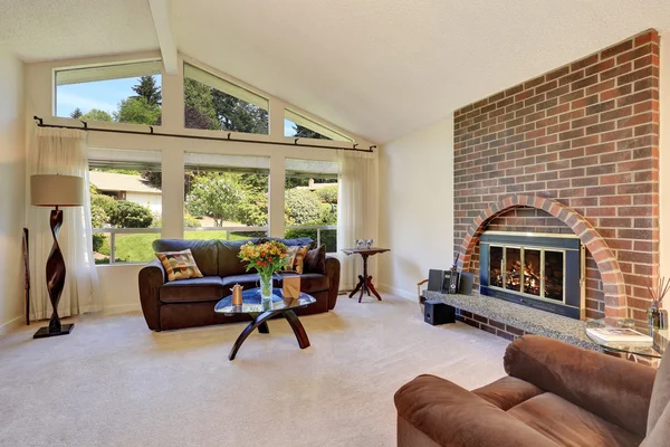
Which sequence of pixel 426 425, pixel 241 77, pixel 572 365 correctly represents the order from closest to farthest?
pixel 426 425
pixel 572 365
pixel 241 77

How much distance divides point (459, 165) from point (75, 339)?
13.9 ft

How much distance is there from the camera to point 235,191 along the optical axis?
15.4 feet

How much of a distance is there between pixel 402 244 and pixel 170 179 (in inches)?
127

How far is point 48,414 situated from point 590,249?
144 inches

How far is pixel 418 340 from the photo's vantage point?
3043mm

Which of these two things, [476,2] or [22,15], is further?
[22,15]

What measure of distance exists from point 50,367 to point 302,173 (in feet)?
11.6

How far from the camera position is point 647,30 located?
7.10ft

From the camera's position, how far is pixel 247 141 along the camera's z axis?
15.2 feet

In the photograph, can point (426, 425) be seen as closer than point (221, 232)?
Yes

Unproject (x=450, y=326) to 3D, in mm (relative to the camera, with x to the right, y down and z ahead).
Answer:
(1183, 1058, 3424)

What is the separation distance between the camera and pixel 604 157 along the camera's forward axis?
242 cm

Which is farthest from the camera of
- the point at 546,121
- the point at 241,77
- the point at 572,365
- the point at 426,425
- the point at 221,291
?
the point at 241,77

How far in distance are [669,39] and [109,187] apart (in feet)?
17.5

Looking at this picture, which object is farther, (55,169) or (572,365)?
(55,169)

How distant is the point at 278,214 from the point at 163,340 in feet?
7.44

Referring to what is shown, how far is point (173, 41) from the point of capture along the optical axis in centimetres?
349

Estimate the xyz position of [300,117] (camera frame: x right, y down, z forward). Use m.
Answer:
(-0.51, -1.58, 5.02)

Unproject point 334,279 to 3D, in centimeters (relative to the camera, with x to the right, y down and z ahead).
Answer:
(-1, 67, 398)

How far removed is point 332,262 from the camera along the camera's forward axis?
3990 mm

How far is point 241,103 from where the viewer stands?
15.5 feet

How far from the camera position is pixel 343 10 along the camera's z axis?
8.91 ft
